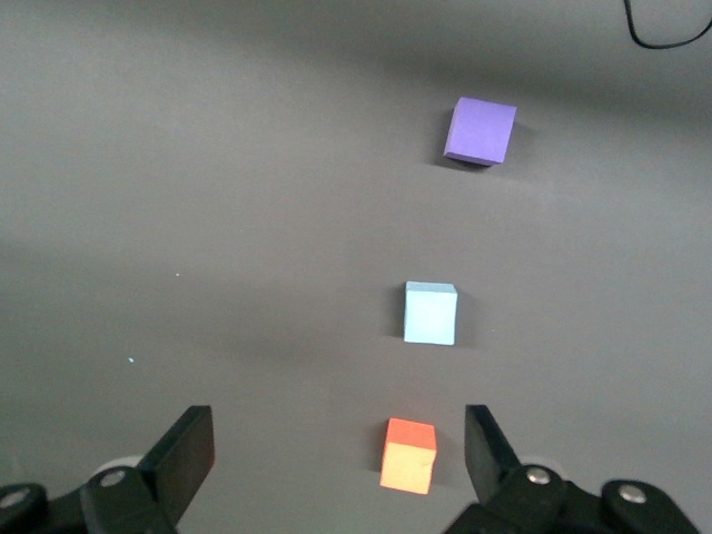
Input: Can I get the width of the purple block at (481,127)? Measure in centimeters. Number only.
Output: 6.4
